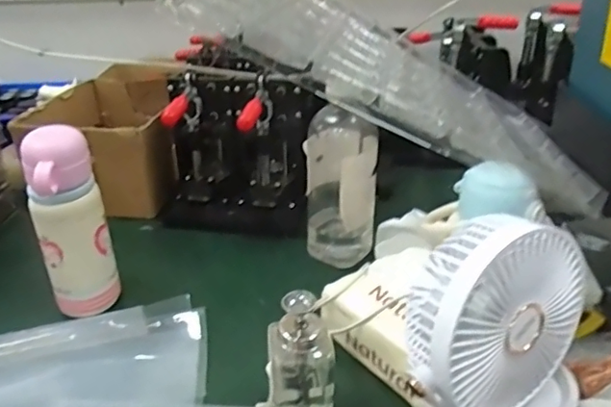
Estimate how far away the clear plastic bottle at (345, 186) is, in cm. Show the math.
Opposite edges: (339, 108), (339, 268)
Real size ≈ 20.1 cm
Size in pixels = 268 - 108 = 160 px
Focal length ≈ 540 px
Distance = focal length × real size / size in pixels = 540 × 20.1 / 160 = 67.8 cm
